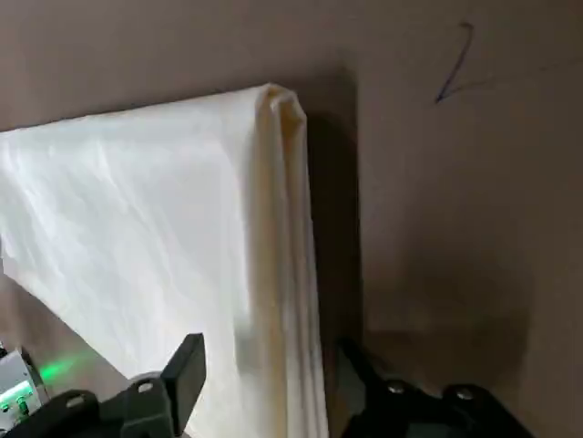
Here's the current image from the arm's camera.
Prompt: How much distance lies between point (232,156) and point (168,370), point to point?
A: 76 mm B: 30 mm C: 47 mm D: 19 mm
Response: A: 76 mm

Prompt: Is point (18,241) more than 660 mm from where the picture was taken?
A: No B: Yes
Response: A: No

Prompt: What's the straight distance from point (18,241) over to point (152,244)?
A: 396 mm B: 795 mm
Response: A: 396 mm

